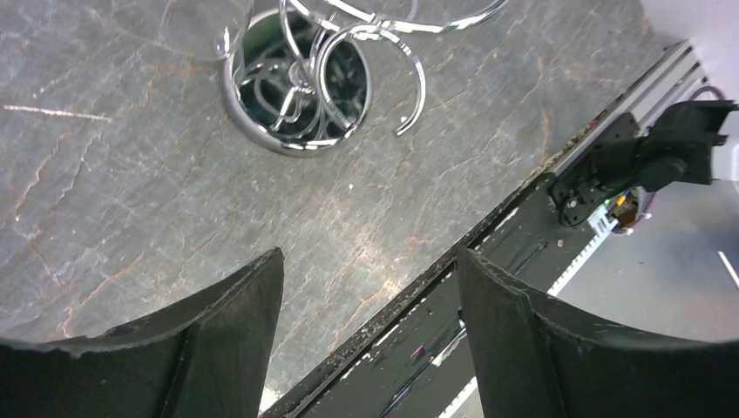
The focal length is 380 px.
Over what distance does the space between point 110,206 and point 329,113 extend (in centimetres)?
20.7

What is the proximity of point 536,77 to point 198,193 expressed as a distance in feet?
1.42

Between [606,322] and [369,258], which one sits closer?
[606,322]

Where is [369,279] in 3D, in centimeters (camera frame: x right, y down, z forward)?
(-0.7, 7.1, 39.5)

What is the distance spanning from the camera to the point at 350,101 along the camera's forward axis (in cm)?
37.7

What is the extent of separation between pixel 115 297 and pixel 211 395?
294mm

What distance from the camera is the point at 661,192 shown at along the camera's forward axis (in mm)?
572

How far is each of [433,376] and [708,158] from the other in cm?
36.3

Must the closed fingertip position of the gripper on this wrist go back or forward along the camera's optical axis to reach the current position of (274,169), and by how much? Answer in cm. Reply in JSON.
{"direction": "forward", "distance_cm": 21.5}

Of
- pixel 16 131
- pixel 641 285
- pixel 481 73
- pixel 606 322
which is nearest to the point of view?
pixel 606 322

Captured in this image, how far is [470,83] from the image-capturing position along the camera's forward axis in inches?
17.82

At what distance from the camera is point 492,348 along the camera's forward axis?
0.348ft

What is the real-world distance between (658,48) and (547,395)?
72.3cm

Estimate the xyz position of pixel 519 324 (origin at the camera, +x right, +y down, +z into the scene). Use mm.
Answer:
(33, 26, 87)

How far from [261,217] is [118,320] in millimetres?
143

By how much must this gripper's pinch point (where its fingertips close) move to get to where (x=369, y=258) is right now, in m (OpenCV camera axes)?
(-0.005, 0.031, 0.247)

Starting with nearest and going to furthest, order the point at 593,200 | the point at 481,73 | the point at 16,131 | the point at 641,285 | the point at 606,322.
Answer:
the point at 606,322, the point at 16,131, the point at 481,73, the point at 593,200, the point at 641,285

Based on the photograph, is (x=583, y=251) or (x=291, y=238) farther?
(x=583, y=251)

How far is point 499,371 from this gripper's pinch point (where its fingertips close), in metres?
0.07

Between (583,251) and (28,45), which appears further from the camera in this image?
(583,251)

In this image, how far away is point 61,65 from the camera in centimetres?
30.4

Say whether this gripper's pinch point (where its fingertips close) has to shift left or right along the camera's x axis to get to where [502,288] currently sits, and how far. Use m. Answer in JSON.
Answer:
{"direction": "right", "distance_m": 0.036}

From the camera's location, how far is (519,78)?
0.48 metres

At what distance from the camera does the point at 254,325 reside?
112mm

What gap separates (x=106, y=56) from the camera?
0.32 metres

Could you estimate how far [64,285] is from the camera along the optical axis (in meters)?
0.30

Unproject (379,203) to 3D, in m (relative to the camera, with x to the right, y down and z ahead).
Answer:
(0.004, -0.008, 0.403)
